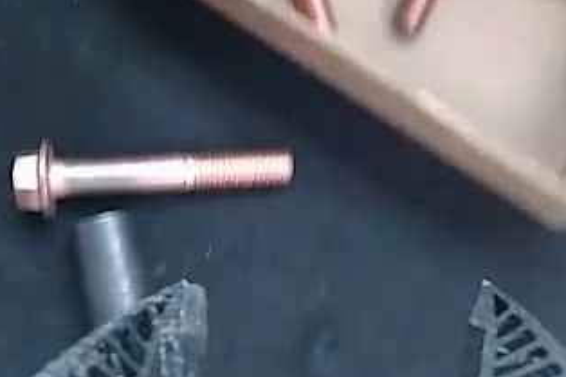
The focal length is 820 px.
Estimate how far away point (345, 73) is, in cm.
23.1
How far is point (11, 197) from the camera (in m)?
0.259
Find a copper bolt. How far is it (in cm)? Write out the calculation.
Pixel: (42, 177)
Endpoints: (11, 176), (259, 188)
Size in pixels = √((259 − 11)² + (188 − 176)²) = 248 px
Actual size ≈ 7.5 cm
Depth = focal length × actual size ÷ size in pixels = 820 × 7.5 ÷ 248 = 24.8 cm
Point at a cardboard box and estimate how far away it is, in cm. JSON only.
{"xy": [487, 91], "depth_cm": 25.2}
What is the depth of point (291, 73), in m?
0.265
